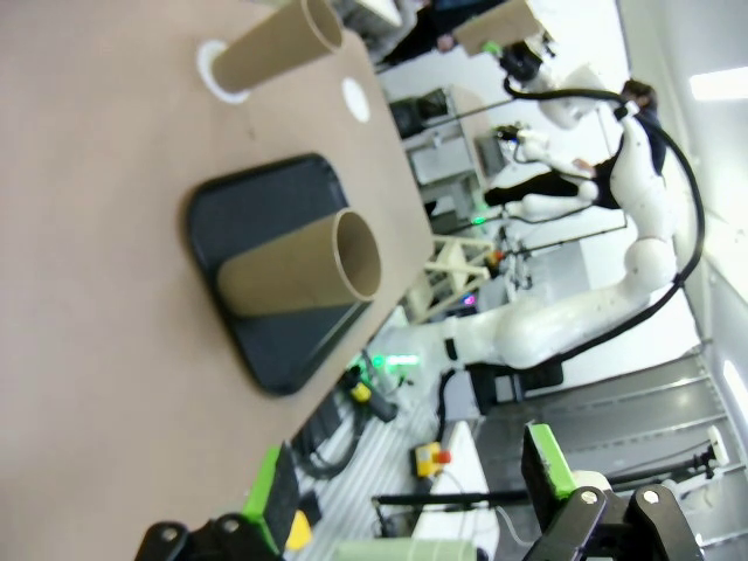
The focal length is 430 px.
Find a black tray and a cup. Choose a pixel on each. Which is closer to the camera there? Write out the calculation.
Black tray: pixel (250, 207), depth ~ 49.4 cm
Cup: pixel (320, 265), depth ~ 35.5 cm
Comparison: 35.5 < 49.4
Answer: cup
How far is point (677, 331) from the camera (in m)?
3.001
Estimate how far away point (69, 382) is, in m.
0.266
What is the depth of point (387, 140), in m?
0.953
